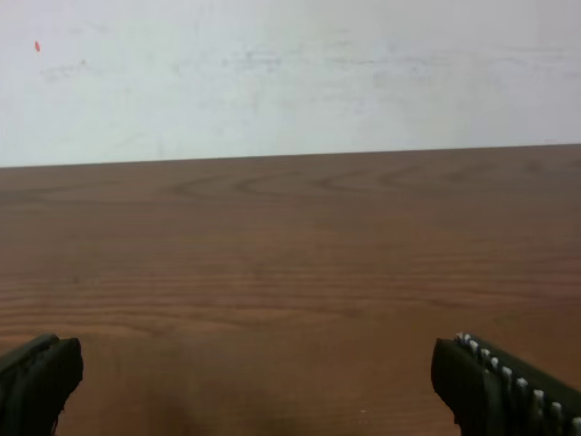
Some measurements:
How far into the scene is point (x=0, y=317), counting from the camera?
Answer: approx. 311 millimeters
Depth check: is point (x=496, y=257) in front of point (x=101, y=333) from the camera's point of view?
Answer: no
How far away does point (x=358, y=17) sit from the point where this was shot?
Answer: approx. 549 millimeters
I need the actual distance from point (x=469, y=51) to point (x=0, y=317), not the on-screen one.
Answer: approx. 674 millimeters
